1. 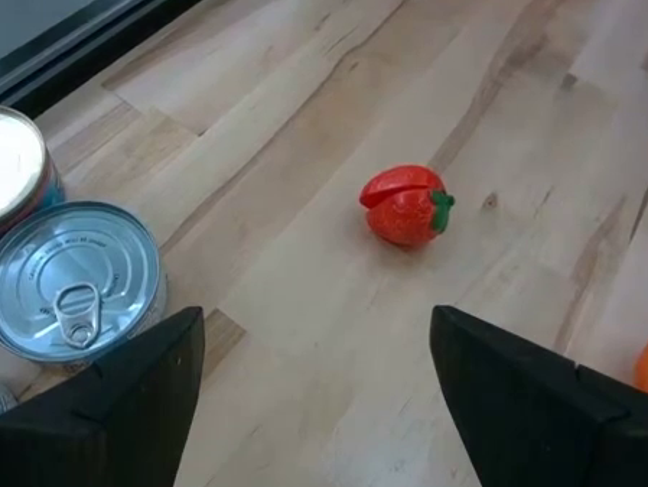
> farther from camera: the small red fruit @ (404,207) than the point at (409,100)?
No.
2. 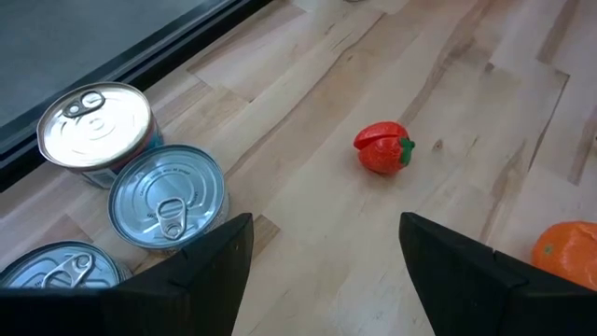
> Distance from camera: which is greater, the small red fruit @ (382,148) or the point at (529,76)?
The point at (529,76), it's more distant.
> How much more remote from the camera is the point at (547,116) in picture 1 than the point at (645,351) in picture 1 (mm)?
Something like 104 millimetres.
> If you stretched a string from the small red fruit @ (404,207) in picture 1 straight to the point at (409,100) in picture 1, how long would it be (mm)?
My estimate is 125 millimetres.
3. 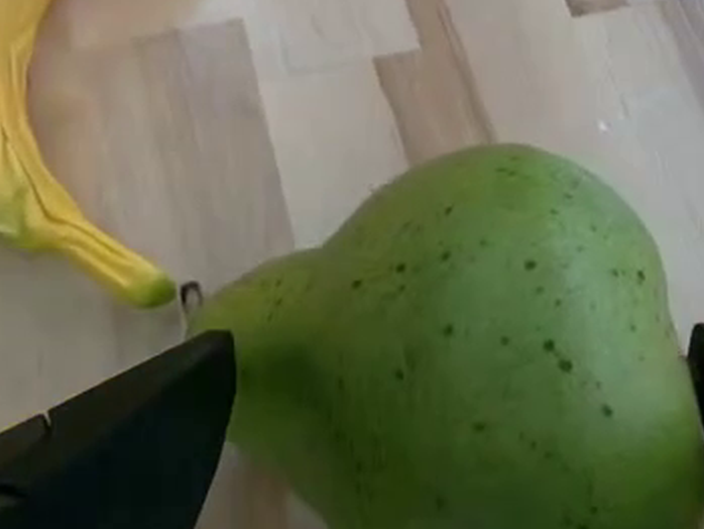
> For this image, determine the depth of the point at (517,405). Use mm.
It's about 82 millimetres away.
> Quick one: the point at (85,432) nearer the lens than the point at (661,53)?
Yes.
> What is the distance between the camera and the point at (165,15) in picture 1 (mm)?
Around 352 millimetres.
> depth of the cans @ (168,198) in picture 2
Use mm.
The depth is 226 millimetres.
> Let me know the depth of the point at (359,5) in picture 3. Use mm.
177 millimetres or so.
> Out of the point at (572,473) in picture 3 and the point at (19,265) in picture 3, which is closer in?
The point at (572,473) in picture 3 is in front.
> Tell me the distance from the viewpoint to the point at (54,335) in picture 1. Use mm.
202 millimetres.
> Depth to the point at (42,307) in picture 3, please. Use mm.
Around 157 millimetres.
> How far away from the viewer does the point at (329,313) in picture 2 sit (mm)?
Estimated at 222 millimetres.
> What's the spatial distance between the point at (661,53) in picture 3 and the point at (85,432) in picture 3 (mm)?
Looks like 168 millimetres.
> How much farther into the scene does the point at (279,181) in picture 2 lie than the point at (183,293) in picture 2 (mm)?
The gap is 216 millimetres.
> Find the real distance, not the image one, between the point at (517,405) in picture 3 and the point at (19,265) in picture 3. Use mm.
Looks like 126 millimetres.
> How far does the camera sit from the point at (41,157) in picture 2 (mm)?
Estimated at 269 millimetres.
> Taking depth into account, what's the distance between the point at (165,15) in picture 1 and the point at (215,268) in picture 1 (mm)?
220 millimetres
